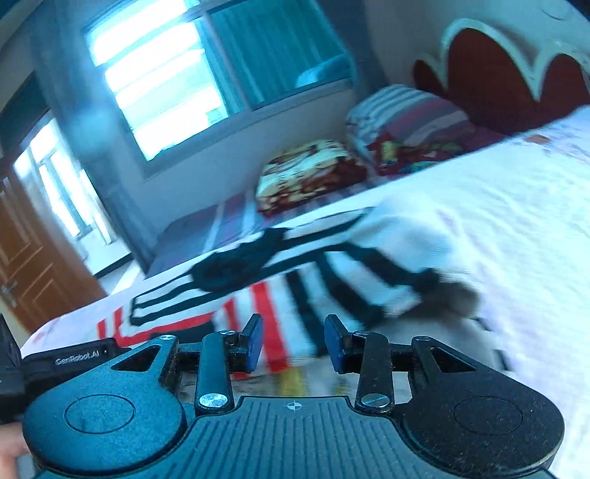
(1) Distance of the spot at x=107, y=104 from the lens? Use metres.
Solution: 1.350
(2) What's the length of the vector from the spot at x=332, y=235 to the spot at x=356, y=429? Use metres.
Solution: 0.285
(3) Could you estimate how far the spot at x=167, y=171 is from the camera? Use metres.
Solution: 1.642
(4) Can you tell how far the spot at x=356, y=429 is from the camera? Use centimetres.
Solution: 4.7
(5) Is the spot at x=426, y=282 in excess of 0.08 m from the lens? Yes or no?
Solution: yes
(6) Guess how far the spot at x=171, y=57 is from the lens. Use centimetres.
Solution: 139.5
